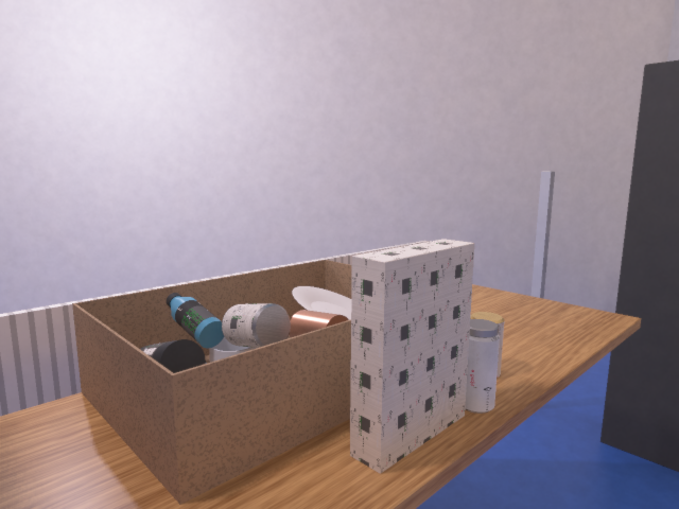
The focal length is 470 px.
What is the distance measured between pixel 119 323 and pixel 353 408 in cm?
49.9

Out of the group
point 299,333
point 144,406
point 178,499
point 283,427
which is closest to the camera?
point 178,499

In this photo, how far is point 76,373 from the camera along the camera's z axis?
0.990 metres

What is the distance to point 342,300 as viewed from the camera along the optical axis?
1088 mm

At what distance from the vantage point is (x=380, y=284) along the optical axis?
600 mm

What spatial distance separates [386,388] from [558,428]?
195.6cm

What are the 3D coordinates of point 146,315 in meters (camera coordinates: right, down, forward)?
(-0.377, 0.120, 0.929)

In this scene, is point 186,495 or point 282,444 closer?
point 186,495

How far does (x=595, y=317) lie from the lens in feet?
4.336

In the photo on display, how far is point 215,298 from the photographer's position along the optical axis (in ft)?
3.378

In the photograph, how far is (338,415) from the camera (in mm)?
764

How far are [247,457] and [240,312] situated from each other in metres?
0.238

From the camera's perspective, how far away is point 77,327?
82.8cm

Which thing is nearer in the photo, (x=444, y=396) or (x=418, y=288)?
(x=418, y=288)

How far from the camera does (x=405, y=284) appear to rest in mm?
627

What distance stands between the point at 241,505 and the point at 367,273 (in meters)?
0.327

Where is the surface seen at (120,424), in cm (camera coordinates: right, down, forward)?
(-33.3, 25.9, 72.0)
